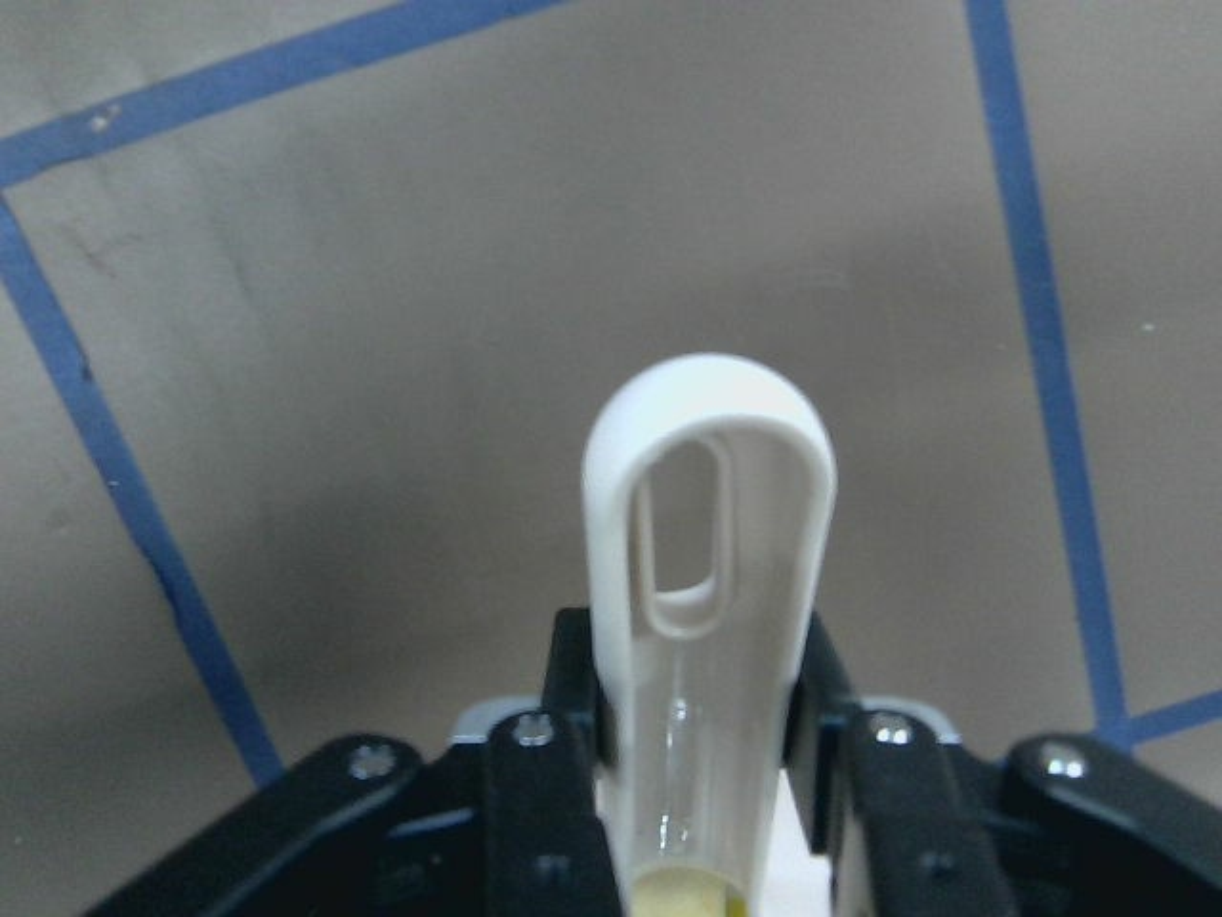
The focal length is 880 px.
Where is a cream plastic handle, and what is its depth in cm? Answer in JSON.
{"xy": [697, 663], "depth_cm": 15.4}
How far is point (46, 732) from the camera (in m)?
0.238
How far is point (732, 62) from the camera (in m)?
0.213
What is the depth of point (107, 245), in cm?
21.3
